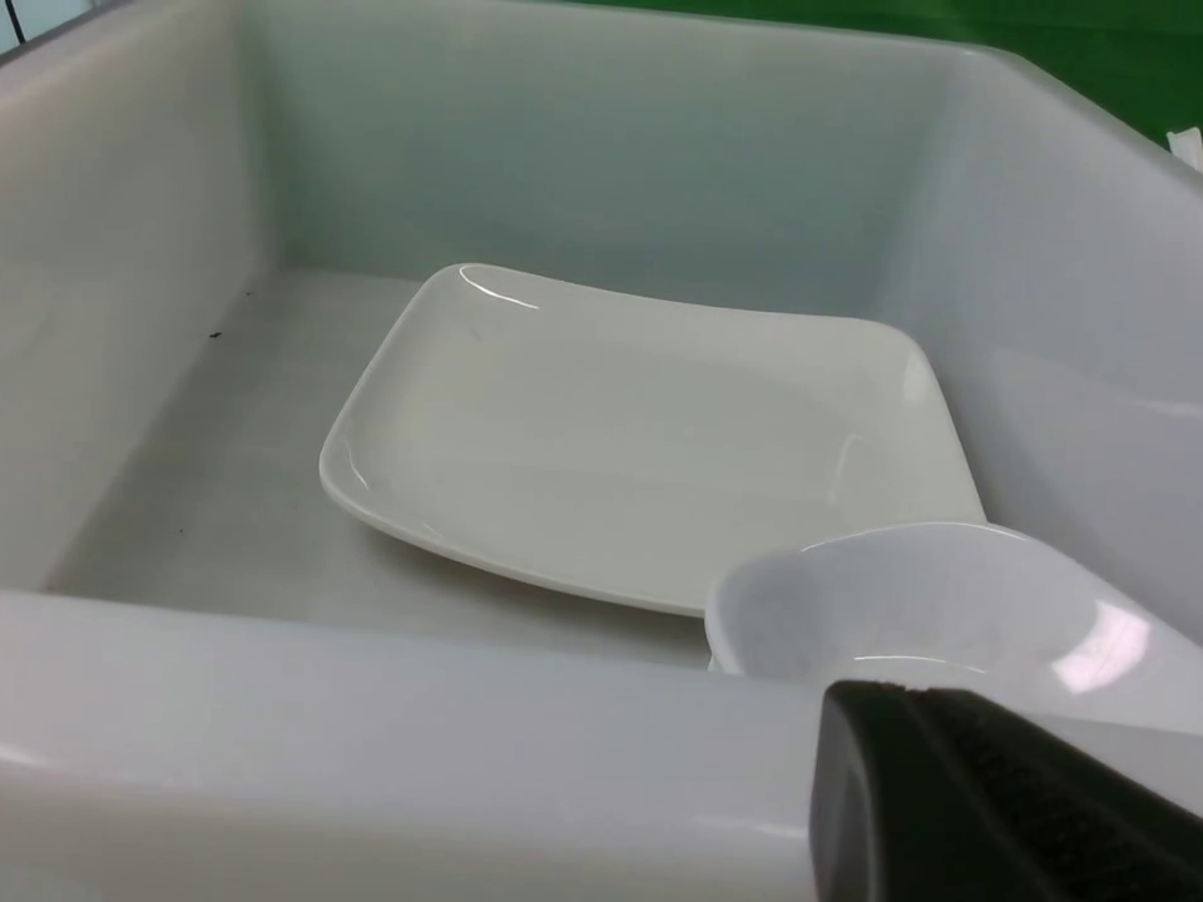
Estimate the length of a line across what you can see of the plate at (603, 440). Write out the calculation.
Physical size ≈ 25.2 cm
Edge pixels: (345, 405), (976, 497)
Apparent size = √((976 − 345)² + (497 − 405)²) = 638 px
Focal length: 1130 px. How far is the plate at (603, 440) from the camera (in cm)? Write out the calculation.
Distance from the camera = focal length × physical size / apparent size = 1130 × 25.2 / 638 = 44.6 cm
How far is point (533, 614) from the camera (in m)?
0.373
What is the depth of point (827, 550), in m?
0.318
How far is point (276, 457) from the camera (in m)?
0.443
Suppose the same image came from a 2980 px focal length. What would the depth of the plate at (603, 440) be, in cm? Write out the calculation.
Distance from the camera = focal length × physical size / apparent size = 2980 × 25.2 / 638 = 117.7 cm
